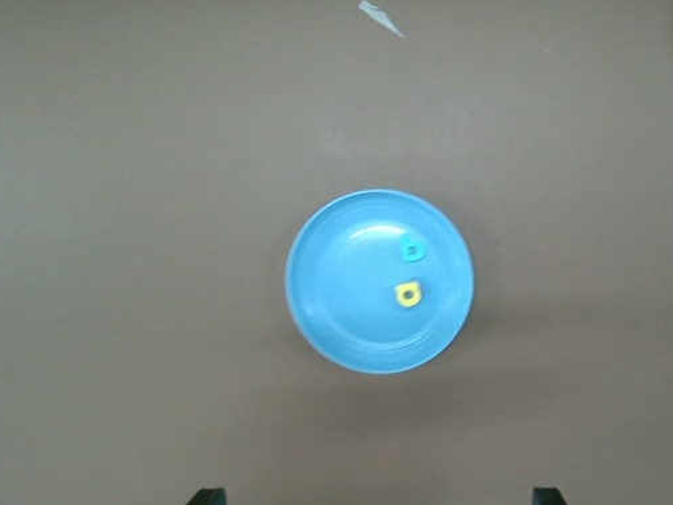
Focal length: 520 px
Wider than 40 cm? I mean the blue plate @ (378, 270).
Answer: No
